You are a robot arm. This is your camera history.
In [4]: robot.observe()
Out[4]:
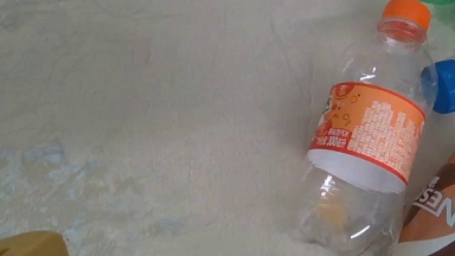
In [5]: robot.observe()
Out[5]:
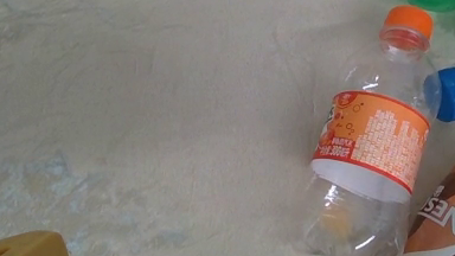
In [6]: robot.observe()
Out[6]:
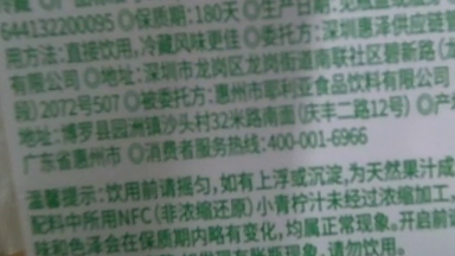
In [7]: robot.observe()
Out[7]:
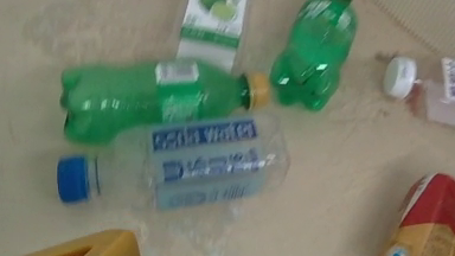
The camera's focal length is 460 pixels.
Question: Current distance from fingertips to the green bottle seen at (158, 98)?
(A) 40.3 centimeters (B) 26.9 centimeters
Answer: (B)

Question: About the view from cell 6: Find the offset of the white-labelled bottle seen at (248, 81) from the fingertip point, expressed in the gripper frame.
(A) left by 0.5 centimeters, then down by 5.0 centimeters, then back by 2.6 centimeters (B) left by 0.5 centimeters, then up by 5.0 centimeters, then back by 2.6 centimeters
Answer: (B)

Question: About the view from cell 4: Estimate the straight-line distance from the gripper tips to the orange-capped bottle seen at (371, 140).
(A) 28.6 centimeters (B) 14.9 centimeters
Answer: (B)

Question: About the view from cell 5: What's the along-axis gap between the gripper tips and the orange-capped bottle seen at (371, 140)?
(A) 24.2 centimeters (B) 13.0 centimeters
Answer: (B)

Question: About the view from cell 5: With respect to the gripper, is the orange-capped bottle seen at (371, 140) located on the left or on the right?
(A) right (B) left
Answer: (A)

